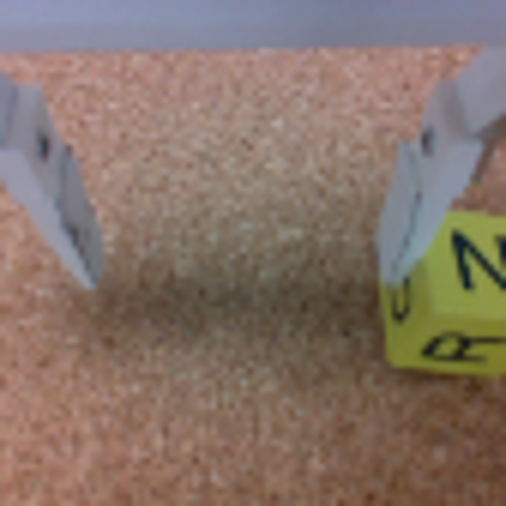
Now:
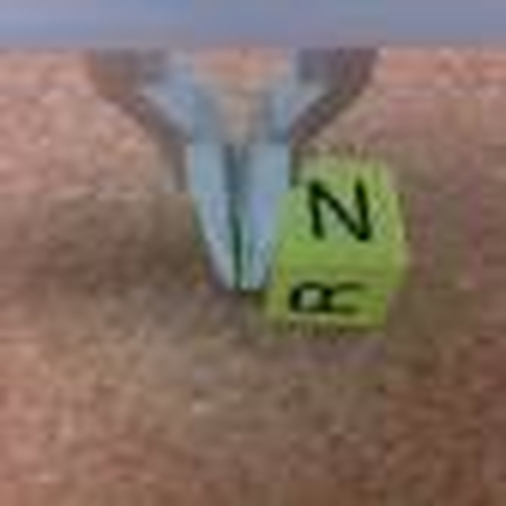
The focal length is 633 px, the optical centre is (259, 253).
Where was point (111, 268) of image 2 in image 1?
[336, 308]
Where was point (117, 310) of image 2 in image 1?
[345, 350]
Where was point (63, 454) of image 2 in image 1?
[310, 487]
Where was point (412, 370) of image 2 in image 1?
out of view
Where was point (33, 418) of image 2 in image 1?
[279, 449]
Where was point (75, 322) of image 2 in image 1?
[307, 359]
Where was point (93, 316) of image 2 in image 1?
[323, 355]
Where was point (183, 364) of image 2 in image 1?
[414, 408]
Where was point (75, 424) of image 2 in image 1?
[318, 459]
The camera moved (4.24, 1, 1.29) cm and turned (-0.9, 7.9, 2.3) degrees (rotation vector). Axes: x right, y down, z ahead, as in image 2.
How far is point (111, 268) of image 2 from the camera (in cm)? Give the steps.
In image 1: (336, 308)
Lens distortion: small
Corrected for the turn = (336, 308) rotated by (0.9, -7.9, -2.3) degrees = (250, 296)
Parallax in x = 250 - 111 = 139 px
Pixels from centre = 250 - 259 = -9 px
Depth = (focal length * move right - pixels from centre * move ahead) / parallax = (633 * 4.24 - (-9) * 1.29) / 139 = (2683.92 - (-11.61)) / 139 = 2695.53 / 139 = 19.4 cm
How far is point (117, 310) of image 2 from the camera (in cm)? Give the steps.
In image 1: (345, 350)
Lens distortion: small
Corrected for the turn = (345, 350) rotated by (0.9, -7.9, -2.3) degrees = (261, 337)
Parallax in x = 261 - 117 = 144 px
Pixels from centre = 261 - 259 = 2 px
Depth = (focal length * move right - pixels from centre * move ahead) / parallax = (633 * 4.24 - 2 * 1.29) / 144 = (2683.92 - 2.58) / 144 = 2681.34 / 144 = 18.6 cm
